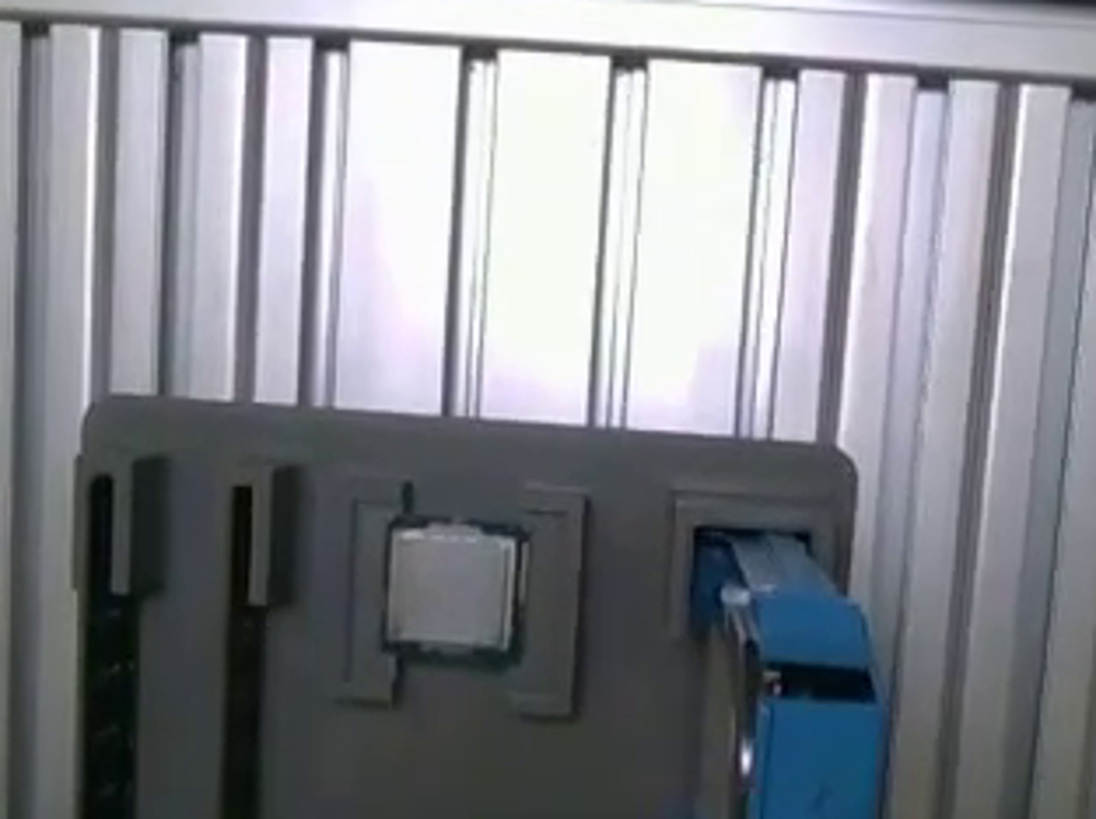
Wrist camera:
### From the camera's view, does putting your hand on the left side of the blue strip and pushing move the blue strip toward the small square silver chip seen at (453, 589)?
no

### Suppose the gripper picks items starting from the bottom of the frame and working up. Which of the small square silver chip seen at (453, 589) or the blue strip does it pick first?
the blue strip

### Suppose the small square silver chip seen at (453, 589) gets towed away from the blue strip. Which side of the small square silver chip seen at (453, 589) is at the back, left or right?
right

